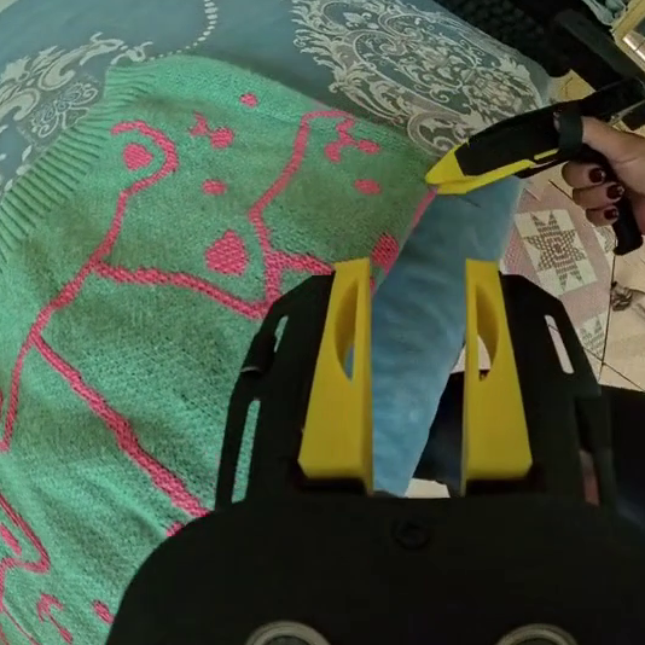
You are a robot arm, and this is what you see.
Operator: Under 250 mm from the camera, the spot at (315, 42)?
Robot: No
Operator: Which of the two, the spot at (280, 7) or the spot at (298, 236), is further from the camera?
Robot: The spot at (280, 7)
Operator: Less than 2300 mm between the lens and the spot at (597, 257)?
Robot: Yes
